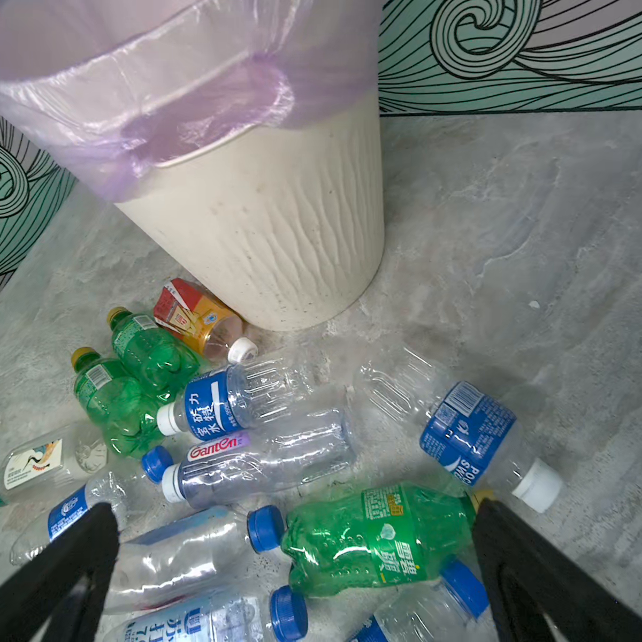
fingertip plane to the green bottle at pixel column 372, row 539: 98 mm
jaw alignment to the green bottle at pixel column 372, row 539: right 57 mm / down 158 mm
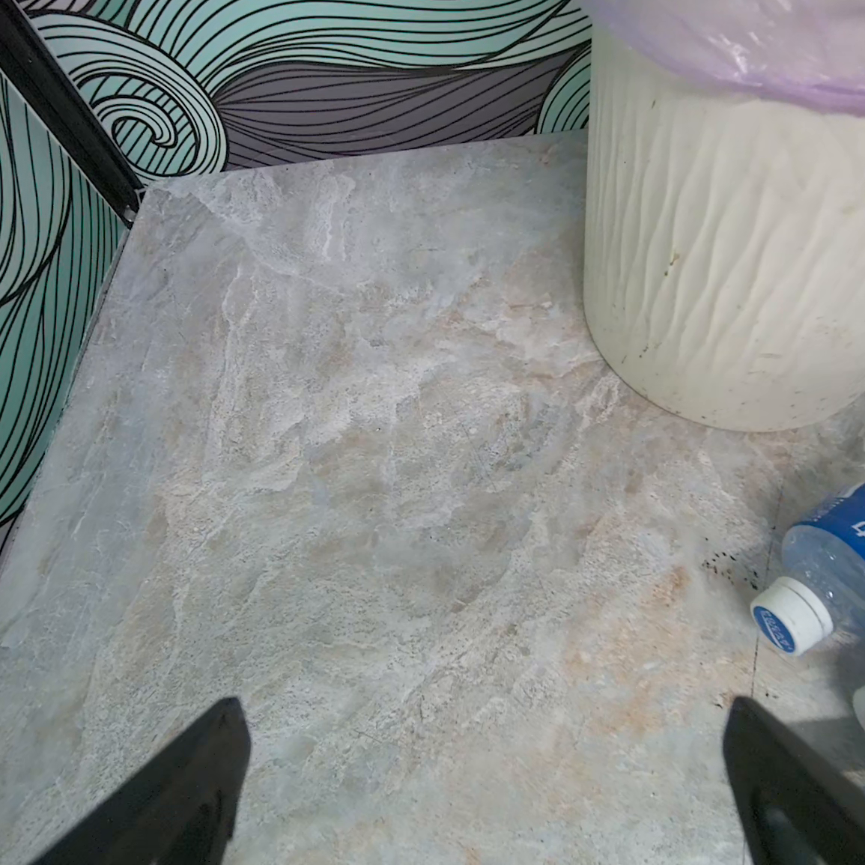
fingertip plane to the white cap: 120 mm
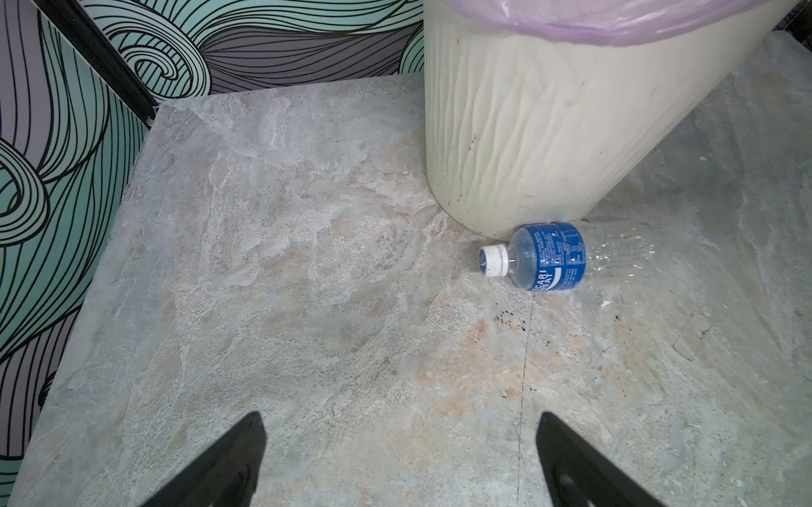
fingertip plane to the bottle at pixel column 567, row 256: 174 mm
